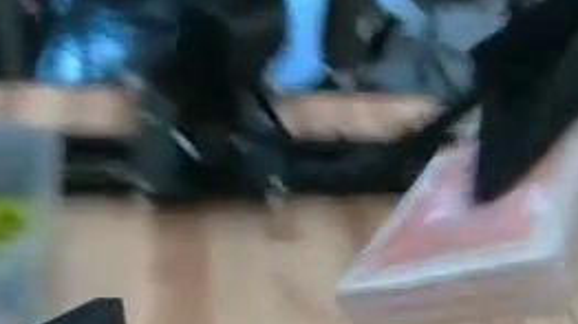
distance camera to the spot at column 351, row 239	56 cm
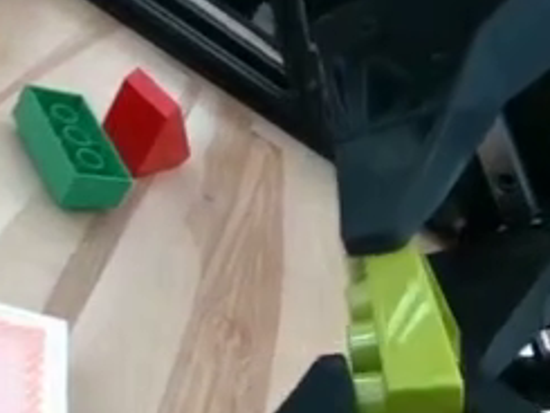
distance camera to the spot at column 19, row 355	25 cm
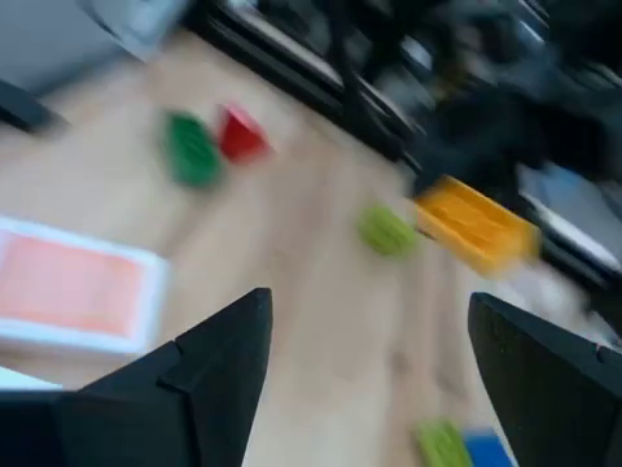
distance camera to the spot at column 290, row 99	52 cm
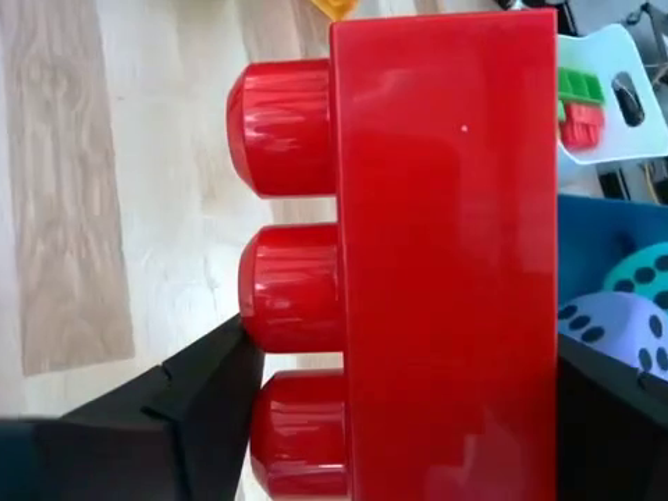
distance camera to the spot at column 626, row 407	6 cm
